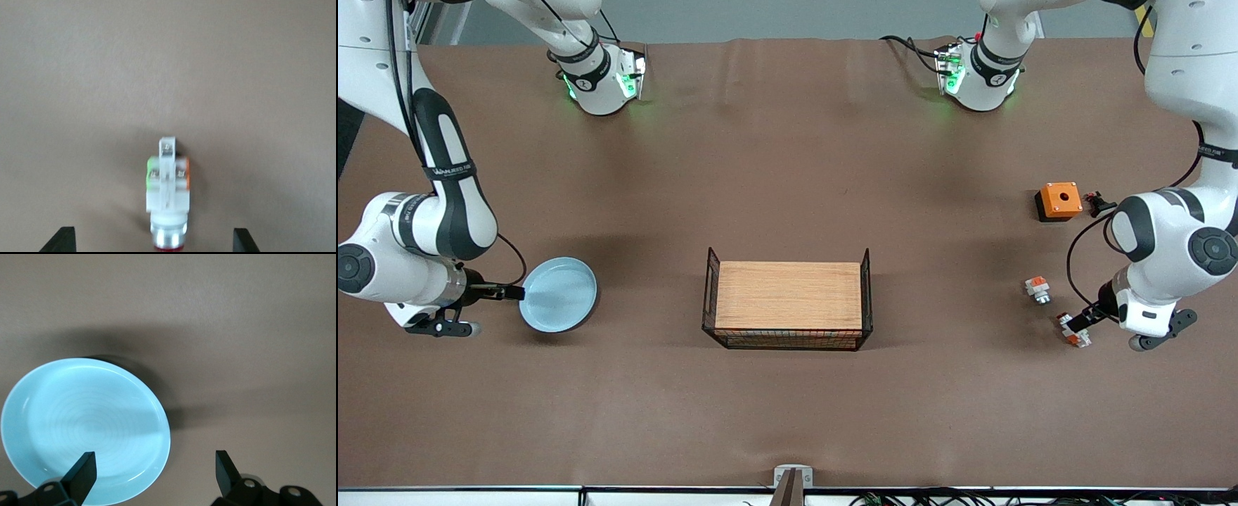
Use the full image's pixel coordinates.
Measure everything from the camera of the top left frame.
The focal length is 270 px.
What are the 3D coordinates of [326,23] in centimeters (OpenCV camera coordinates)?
(12.5, -8.1, 21.5)

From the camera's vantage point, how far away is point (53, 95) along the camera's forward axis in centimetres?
22.5

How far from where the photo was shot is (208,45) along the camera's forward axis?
0.219 m

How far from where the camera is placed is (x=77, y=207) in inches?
8.85

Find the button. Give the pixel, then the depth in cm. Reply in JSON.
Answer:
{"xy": [167, 191], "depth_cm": 18.9}

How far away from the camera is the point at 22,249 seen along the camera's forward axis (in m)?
0.227

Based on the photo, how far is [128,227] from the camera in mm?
223

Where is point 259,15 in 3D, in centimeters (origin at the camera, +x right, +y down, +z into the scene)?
(7.3, -8.7, 21.8)

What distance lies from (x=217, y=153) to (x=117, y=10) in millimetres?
141

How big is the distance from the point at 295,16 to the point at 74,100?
0.190 metres

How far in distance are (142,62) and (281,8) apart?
0.388 ft

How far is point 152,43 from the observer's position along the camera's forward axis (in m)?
0.221

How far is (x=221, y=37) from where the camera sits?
21.9 cm

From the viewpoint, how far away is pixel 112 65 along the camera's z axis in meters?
0.223

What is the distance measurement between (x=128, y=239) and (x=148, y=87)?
0.129 metres
